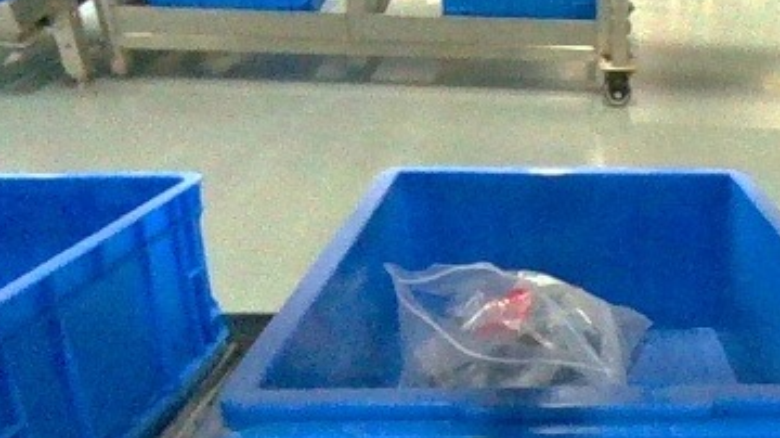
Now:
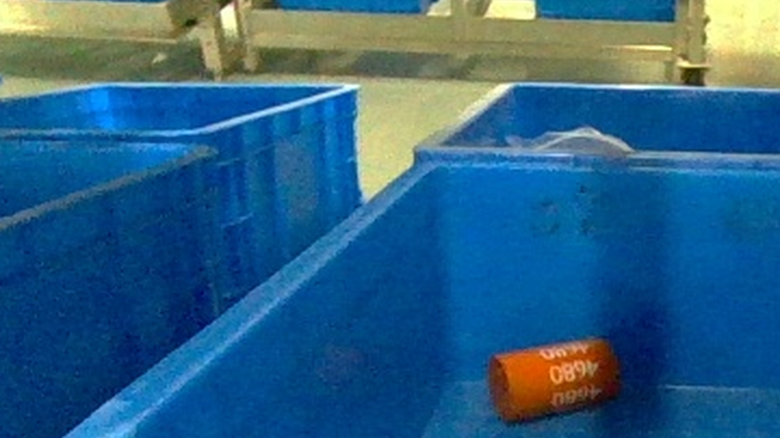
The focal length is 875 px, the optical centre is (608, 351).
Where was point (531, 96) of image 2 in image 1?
[422, 189]
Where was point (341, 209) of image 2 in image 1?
[182, 342]
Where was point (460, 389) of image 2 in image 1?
out of view
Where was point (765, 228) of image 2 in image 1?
out of view
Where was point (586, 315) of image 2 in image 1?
out of view
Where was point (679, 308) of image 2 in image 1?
out of view
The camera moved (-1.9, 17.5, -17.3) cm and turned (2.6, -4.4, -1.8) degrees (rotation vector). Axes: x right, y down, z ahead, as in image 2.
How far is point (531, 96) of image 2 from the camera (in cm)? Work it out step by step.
Same point in image 1: (422, 189)
Lens distortion: small
With the camera's turn undone = (422, 189) rotated by (-2.6, 4.4, 1.8) degrees = (497, 227)
Disparity in y = 227 - 96 = 131 px
Pixels from centre = 227 - 351 = -124 px
Depth = (focal length * move down - pixels from centre * move ahead) / disparity = (875 * 17.5 - (-124) * (-17.3)) / 131 = (15312.5 - 2145.2) / 131 = 13167.3 / 131 = 100.5 cm
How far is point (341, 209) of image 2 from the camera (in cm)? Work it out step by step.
Same point in image 1: (182, 342)
Lens distortion: small
With the camera's turn undone = (182, 342) rotated by (-2.6, 4.4, 1.8) degrees = (262, 369)
Disparity in y = 369 - 209 = 160 px
Pixels from centre = 369 - 351 = 18 px
Depth = (focal length * move down - pixels from centre * move ahead) / disparity = (875 * 17.5 - 18 * (-17.3)) / 160 = (15312.5 - (-311.4)) / 160 = 15623.9 / 160 = 97.6 cm
